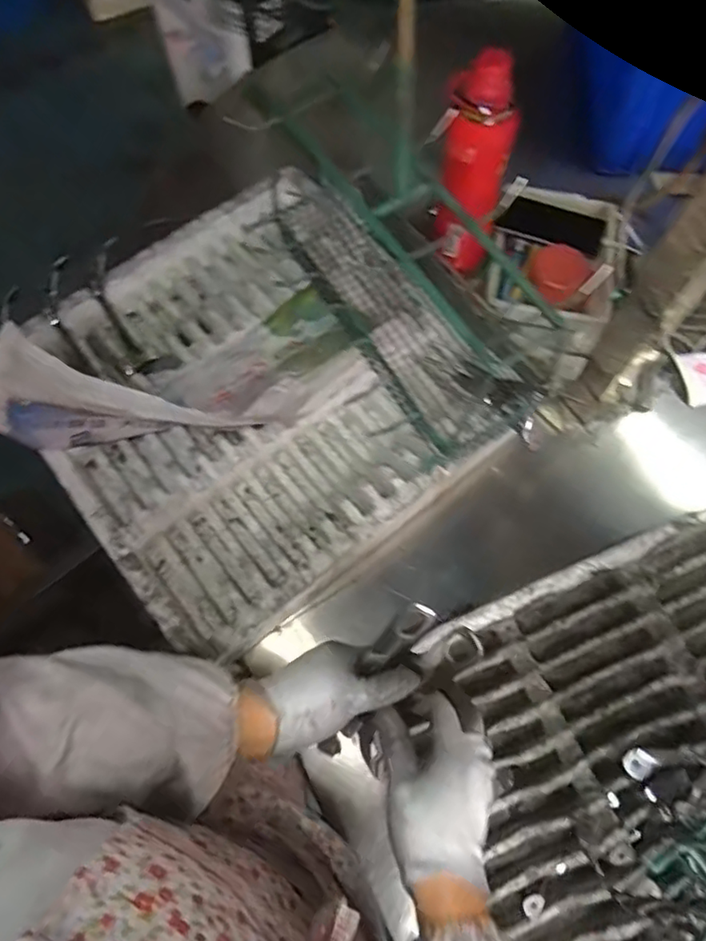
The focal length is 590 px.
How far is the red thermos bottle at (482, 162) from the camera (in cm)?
79.7
